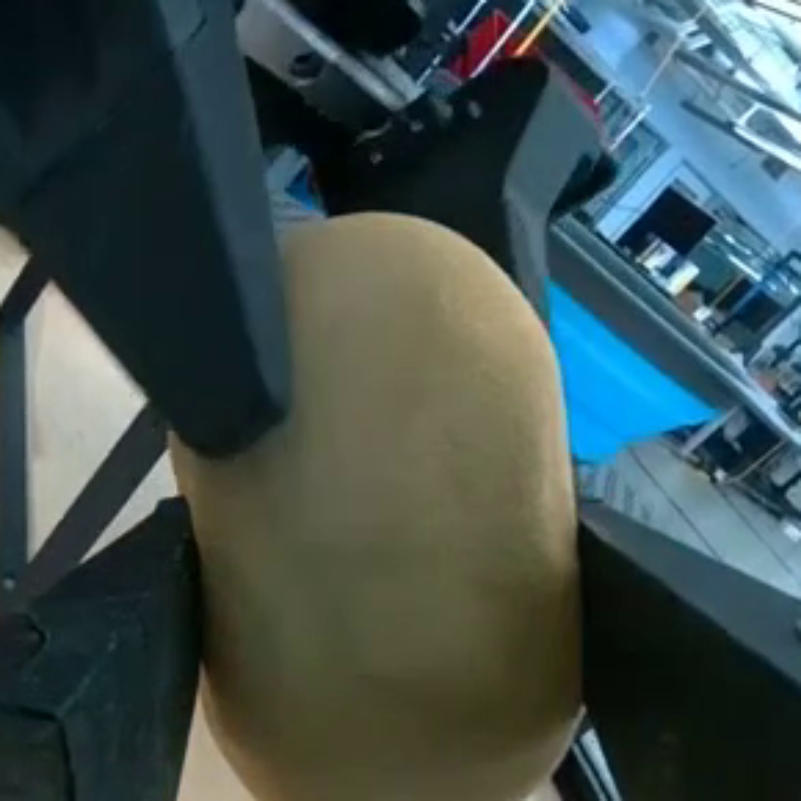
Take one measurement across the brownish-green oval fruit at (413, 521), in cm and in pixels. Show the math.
True size: about 4.0 cm
Endpoints: (203, 549), (573, 501)
Apparent size = sqrt((573 - 203)^2 + (549 - 501)^2) = 373 px
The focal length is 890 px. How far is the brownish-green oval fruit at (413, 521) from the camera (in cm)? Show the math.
Depth = focal length * true size / apparent size = 890 * 4.0 / 373 = 9.5 cm
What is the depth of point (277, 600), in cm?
9.2
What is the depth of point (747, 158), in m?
4.979
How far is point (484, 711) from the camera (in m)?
0.091
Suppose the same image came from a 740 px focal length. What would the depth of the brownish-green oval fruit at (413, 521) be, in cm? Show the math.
Depth = focal length * true size / apparent size = 740 * 4.0 / 373 = 7.9 cm
